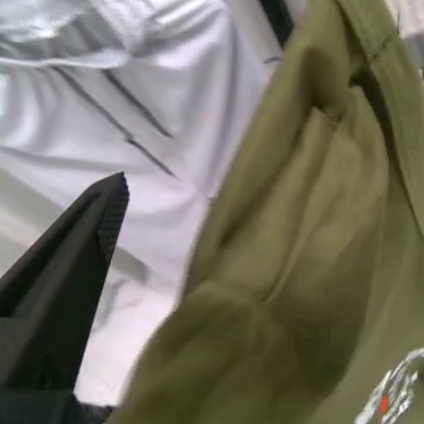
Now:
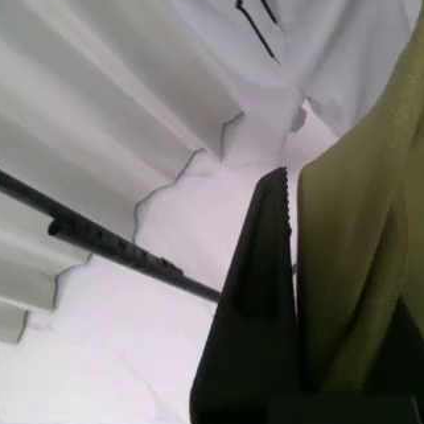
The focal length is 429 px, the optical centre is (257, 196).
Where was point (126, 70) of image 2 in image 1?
[25, 226]
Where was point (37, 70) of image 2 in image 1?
out of view
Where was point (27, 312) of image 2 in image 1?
out of view
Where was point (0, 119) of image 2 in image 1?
out of view
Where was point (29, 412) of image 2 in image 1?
out of view
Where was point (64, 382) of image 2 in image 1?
out of view
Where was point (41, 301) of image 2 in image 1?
out of view
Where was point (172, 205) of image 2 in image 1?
[106, 347]
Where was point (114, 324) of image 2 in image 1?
out of view
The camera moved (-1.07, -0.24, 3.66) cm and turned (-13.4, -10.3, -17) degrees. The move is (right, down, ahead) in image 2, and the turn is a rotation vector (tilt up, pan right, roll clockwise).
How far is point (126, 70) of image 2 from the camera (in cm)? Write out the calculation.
Same point in image 1: (25, 226)
Lens distortion: small
Corrected for the turn = (25, 226) rotated by (13.4, 10.3, 17) degrees = (127, 72)
Parallax in y = 72 - 70 = 2 px, too small to triangulate
Estimated depth ≈ 114.8 cm
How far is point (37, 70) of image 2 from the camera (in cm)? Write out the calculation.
Same point in image 1: out of view, so can't triangulate
Estimated depth ≈ 104.9 cm
